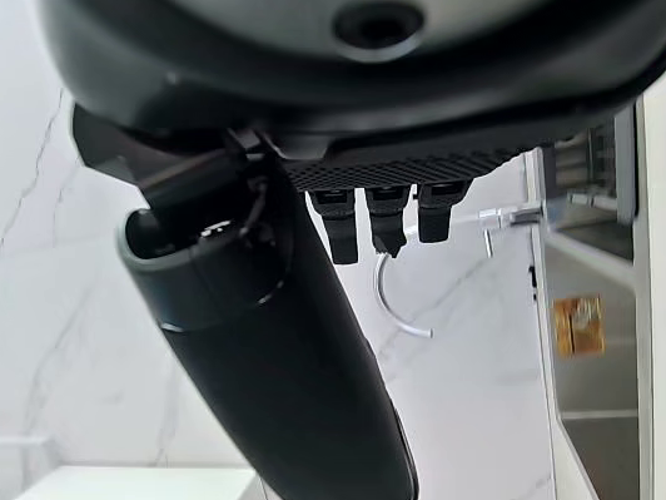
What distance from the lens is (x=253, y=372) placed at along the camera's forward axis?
0.065 m

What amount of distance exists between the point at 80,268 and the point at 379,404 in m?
1.056

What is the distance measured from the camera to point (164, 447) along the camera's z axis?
95.6cm

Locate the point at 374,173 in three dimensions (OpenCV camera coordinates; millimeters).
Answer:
(9, -16, 83)

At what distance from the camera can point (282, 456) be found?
0.071 metres

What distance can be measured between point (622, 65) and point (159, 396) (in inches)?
42.50

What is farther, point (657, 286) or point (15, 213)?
point (15, 213)

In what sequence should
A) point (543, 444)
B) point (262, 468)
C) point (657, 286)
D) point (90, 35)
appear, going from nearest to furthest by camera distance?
point (90, 35) → point (262, 468) → point (657, 286) → point (543, 444)

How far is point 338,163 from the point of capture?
0.067 metres

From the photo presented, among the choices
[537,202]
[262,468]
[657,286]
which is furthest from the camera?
[537,202]

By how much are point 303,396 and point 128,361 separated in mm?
1042

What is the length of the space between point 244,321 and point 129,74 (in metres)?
0.038

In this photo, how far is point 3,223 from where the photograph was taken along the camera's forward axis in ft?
3.112

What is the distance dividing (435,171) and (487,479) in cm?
100.7

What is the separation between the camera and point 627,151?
0.262m

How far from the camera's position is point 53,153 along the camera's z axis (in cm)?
89.8

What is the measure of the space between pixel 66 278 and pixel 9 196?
239mm

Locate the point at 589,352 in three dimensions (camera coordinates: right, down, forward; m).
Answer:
(0.452, 0.182, 0.651)

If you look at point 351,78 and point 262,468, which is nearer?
point 351,78

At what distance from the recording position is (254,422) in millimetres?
68

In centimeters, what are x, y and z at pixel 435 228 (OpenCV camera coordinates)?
(4.5, -0.9, 16.7)

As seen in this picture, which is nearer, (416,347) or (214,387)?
(214,387)

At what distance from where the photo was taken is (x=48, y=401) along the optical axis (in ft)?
3.312
